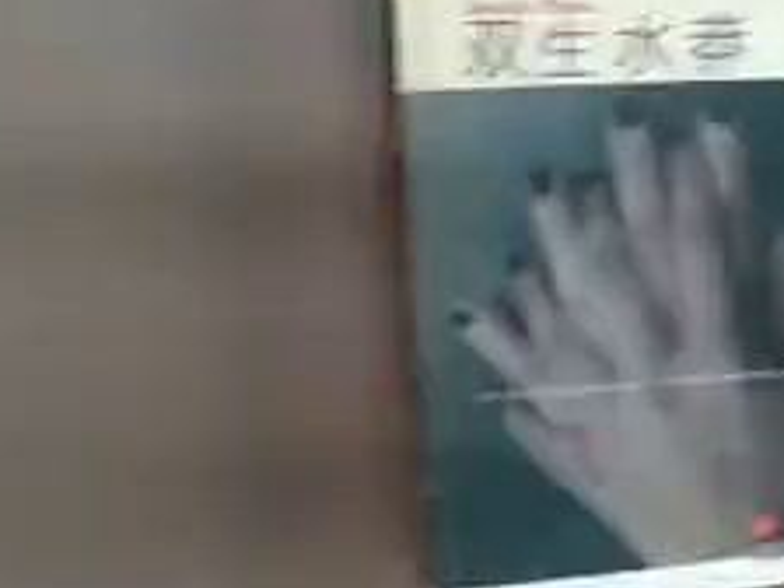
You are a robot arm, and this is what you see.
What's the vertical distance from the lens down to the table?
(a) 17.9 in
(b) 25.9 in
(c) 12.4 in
(a) 17.9 in
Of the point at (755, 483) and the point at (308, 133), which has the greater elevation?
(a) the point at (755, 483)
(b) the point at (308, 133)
(a) the point at (755, 483)
